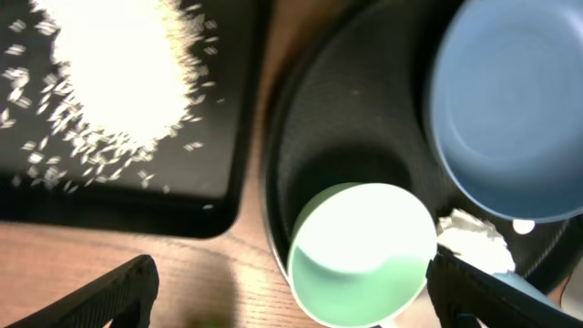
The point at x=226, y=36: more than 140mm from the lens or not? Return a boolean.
true
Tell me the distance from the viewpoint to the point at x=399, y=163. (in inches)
It's about 10.5in away.
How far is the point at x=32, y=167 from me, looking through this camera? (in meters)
Depth: 0.209m.
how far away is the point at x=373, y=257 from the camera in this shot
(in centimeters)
The depth is 27.5cm.
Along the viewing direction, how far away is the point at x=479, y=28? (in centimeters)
The depth is 24.5cm.
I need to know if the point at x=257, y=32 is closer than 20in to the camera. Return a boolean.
true
